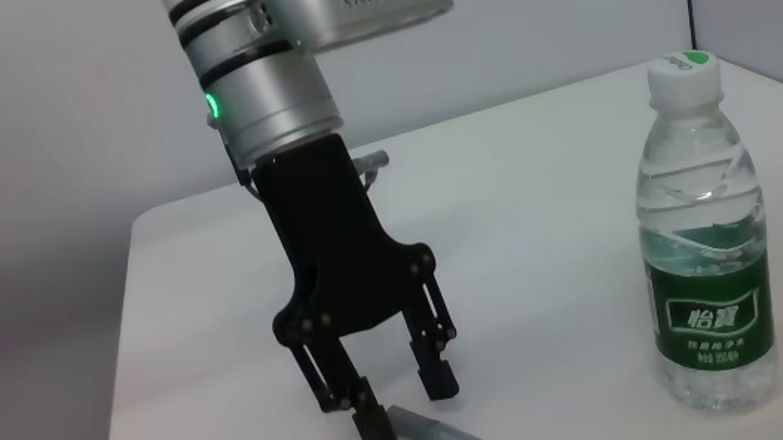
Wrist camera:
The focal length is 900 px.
- narrower than 5 inches, the bottle?
1. No
2. Yes
- 2.
- How long is the bottle please?
1. 4.2 inches
2. 11.7 inches
3. 2.5 inches
4. 7.0 inches
- 4.
- How far is the bottle from where the picture was taken?
1. 34.5 inches
2. 16.3 inches
- 2.
